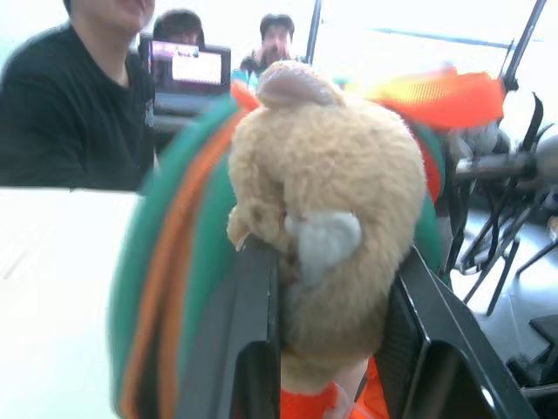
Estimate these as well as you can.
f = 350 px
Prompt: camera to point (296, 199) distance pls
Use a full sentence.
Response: Seen from the camera, point (296, 199) lies at a depth of 0.075 m.

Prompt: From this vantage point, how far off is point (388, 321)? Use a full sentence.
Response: The z-distance from the camera to point (388, 321) is 0.070 m.

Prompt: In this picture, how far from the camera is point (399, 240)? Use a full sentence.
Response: From the lens, point (399, 240) is about 0.069 m away.

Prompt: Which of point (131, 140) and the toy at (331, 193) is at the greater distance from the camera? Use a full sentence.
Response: Of the two, point (131, 140) and the toy at (331, 193), the farther is point (131, 140).

